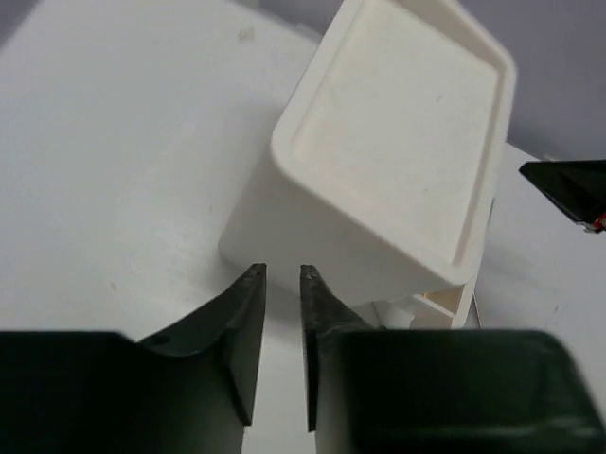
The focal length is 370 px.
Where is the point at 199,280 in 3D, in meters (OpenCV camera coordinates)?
(-0.122, 0.063, 0.471)

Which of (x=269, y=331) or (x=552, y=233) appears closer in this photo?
(x=269, y=331)

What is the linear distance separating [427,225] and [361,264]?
0.064m

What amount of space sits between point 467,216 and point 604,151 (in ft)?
2.007

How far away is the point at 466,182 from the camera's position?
33.2 cm

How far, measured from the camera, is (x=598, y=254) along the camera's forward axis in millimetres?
717

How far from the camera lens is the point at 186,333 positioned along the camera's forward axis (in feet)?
0.257

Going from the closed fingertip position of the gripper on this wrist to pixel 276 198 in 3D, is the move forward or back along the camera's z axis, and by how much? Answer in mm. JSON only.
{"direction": "forward", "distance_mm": 130}

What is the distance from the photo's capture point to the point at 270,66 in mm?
596

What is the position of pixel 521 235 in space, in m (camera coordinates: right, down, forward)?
(0.407, 0.010, 0.666)

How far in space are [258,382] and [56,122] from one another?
0.418 metres

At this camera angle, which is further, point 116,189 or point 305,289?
point 116,189

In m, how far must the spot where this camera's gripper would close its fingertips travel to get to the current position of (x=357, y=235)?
0.138

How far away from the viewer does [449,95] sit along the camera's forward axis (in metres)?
0.357

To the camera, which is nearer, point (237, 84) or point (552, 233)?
point (237, 84)

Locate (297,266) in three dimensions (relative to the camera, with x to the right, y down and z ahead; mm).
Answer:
(2, 38, 393)

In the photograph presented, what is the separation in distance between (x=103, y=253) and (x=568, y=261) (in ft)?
2.556

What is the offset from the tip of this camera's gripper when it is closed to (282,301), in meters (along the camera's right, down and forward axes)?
(-0.012, 0.078, 0.348)

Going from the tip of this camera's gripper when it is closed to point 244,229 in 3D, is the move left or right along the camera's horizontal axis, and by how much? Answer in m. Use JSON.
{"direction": "left", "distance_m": 0.044}

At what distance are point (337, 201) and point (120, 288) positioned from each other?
1.025 feet

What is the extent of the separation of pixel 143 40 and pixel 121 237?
11.84 inches

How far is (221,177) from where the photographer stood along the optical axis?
51.9 centimetres

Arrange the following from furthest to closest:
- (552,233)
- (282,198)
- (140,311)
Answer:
(552,233) → (140,311) → (282,198)

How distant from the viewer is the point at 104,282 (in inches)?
17.23

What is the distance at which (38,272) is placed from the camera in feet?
1.375

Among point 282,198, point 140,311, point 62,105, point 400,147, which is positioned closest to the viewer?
point 282,198

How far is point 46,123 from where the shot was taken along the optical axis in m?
0.467
